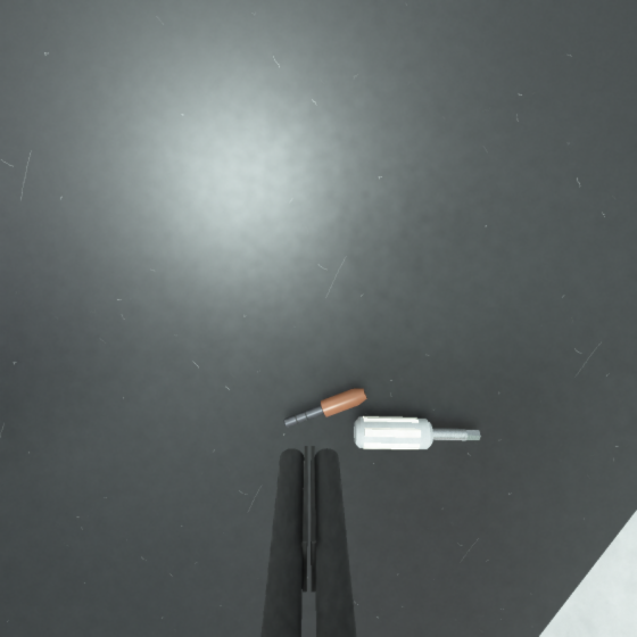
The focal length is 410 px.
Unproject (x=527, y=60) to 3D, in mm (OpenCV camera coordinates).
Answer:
(114, -141, 224)

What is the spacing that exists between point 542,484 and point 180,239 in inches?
12.91

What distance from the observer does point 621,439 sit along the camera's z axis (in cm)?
31.5

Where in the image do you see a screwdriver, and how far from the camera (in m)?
[404, 432], 0.281 m

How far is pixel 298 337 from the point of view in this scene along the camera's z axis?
10.88 inches

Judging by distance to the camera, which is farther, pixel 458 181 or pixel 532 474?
pixel 532 474

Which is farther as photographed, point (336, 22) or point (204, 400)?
point (204, 400)

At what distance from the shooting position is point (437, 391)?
11.60 inches

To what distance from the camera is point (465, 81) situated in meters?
0.23

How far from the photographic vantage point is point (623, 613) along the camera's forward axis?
54.3 centimetres

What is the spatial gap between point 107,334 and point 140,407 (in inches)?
2.27

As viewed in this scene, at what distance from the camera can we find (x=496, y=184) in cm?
24.6

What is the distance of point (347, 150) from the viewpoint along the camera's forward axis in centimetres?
23.7

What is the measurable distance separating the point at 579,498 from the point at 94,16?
46.2cm

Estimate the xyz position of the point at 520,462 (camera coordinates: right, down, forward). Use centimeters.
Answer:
(15.7, 11.2, 31.9)

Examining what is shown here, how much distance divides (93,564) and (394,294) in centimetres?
33.2

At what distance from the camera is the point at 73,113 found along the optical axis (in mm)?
225

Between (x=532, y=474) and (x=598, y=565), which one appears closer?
(x=532, y=474)

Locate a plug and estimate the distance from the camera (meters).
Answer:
[330,406], 0.283 meters
